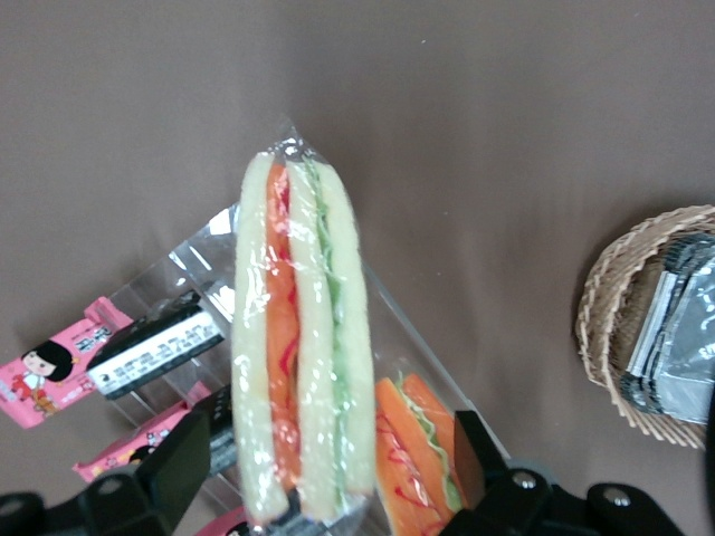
Guess how far the sandwich at pixel <299, 347> is from the lens. No need to be exact.
Answer: 16 cm
Length of the straight line joining the sandwich at pixel <299, 347> and the spot at pixel <441, 463>? No need to be exact.
Answer: 10 cm
What is the Euclidean distance between the spot at pixel <504, 114> and the spot at pixel <475, 461>? No need to be exact.
Answer: 33 cm
